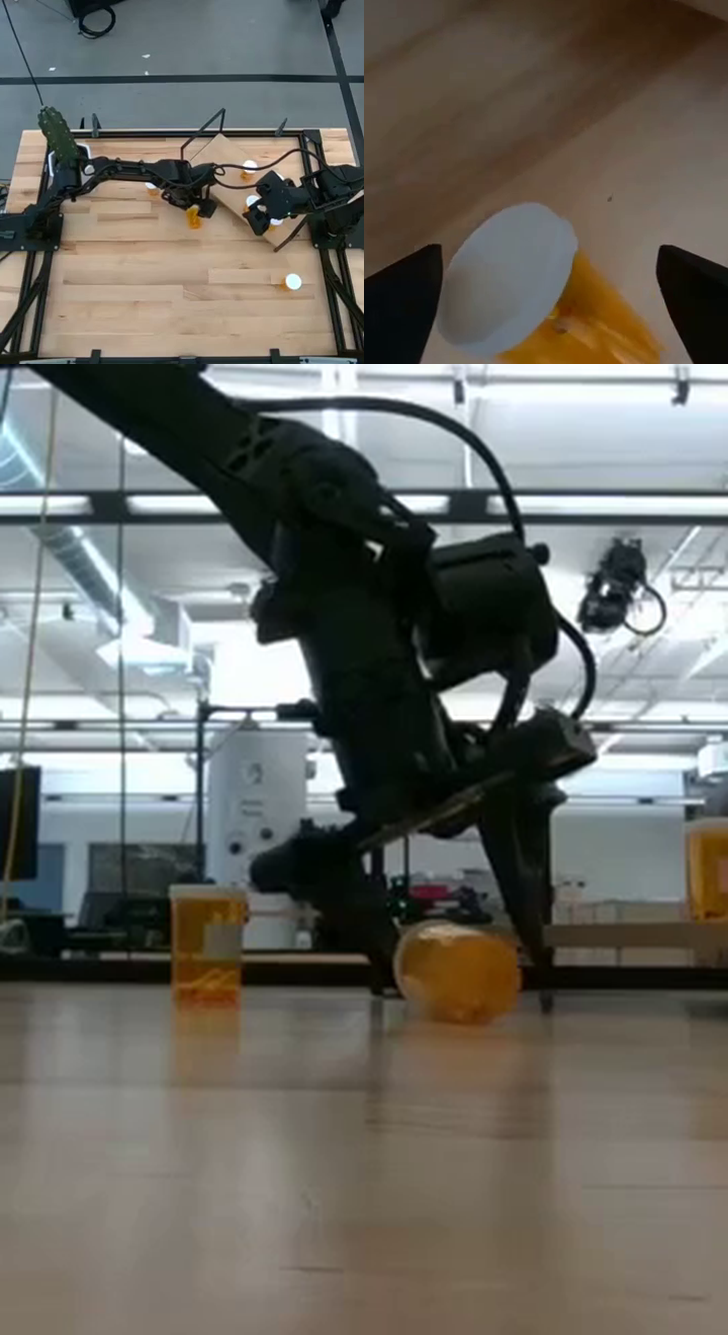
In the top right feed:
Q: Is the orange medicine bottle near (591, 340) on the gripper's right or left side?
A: right
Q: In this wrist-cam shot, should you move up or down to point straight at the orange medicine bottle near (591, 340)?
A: down
